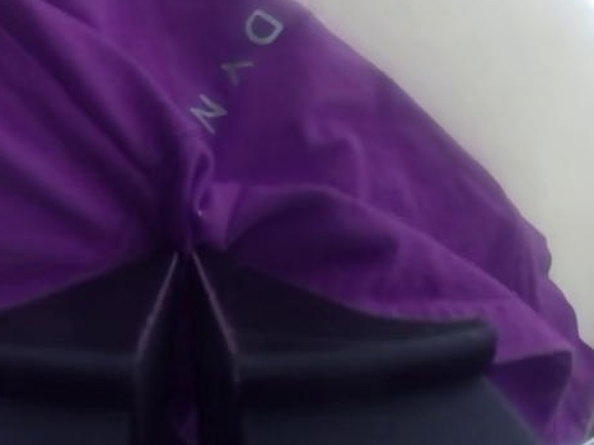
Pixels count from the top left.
lens-to-small lettering located at [233, 71] distance - 0.117 meters
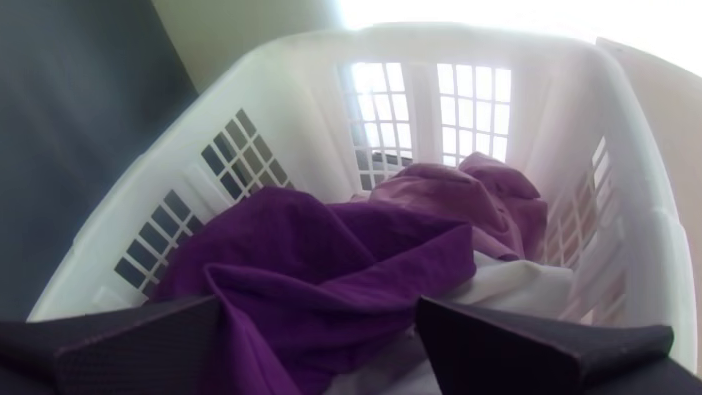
lens-to-spot at [280, 299] distance - 0.189 meters
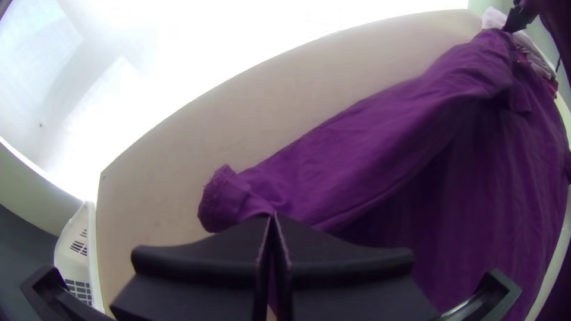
lens-to-spot at [239, 29] distance - 0.401 meters
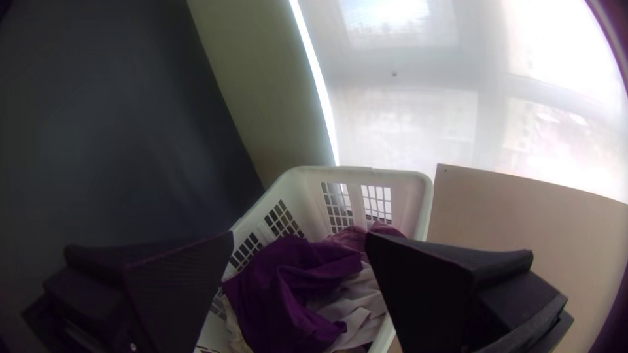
lens-to-purple cloth located at [284, 287] distance - 0.329 meters
